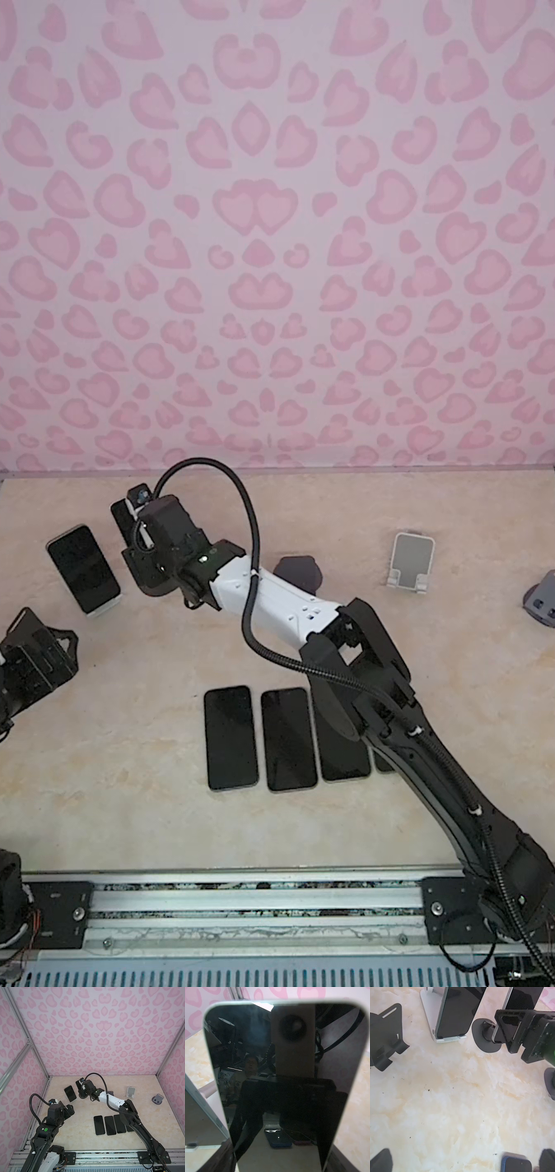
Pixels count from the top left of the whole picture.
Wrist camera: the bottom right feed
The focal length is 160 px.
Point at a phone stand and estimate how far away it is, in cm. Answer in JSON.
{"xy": [484, 1041], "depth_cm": 36.8}
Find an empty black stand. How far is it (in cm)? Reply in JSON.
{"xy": [371, 1040], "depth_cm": 19.2}
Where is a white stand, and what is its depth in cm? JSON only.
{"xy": [427, 1008], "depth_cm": 31.5}
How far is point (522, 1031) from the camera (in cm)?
23.0
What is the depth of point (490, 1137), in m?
0.310
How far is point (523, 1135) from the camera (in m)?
0.349
